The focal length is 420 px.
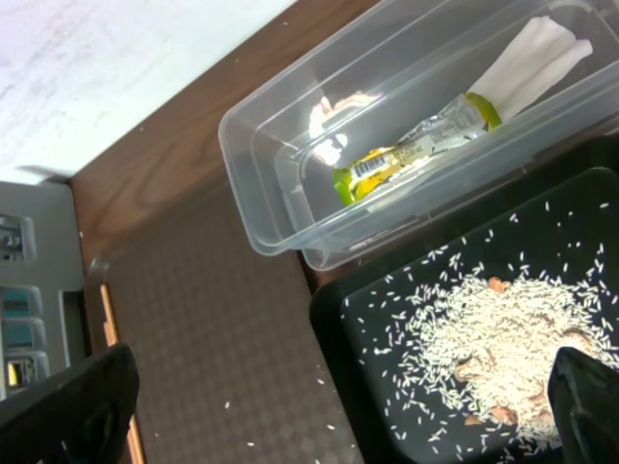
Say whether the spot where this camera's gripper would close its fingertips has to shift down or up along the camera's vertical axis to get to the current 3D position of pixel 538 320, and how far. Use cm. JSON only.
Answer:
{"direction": "down", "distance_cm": 3.1}

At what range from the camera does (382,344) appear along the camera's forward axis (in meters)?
0.354

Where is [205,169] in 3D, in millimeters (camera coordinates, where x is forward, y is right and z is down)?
(490, -118, -72)

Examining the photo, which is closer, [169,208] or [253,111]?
[253,111]

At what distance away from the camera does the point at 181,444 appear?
446mm

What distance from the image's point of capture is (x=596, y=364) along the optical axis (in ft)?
0.258

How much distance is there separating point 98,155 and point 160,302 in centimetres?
24.4

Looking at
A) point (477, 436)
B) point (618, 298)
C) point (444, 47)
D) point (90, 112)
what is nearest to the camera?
point (618, 298)

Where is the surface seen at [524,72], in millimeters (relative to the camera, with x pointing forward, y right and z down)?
(305, 163, -121)

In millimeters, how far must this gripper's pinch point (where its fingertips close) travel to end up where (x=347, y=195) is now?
255

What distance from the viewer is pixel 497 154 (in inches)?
11.02

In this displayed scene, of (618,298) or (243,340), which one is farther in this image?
(243,340)

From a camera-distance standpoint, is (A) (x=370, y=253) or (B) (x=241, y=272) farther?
(B) (x=241, y=272)

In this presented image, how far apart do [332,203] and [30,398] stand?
0.338m

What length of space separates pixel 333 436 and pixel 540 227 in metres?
0.245

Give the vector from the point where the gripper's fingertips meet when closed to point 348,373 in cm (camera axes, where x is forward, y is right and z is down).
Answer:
(25.9, 2.8, 8.6)

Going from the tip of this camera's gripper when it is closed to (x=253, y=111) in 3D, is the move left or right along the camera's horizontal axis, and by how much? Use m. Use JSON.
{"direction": "left", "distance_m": 0.052}

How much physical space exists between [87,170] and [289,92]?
15.37 inches

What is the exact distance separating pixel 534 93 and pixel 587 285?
0.484 feet

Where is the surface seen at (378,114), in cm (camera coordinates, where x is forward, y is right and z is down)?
(38.9, 6.5, -11.1)

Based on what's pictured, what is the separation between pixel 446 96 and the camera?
0.362 m

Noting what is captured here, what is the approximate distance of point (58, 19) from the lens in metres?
0.408

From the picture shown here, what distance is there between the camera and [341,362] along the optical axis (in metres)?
0.356

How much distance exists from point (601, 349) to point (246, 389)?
1.007 feet

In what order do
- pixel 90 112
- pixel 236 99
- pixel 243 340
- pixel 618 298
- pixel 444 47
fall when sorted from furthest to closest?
pixel 90 112 → pixel 236 99 → pixel 243 340 → pixel 444 47 → pixel 618 298

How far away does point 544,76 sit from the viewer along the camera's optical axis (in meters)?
0.300

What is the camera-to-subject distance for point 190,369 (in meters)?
0.455
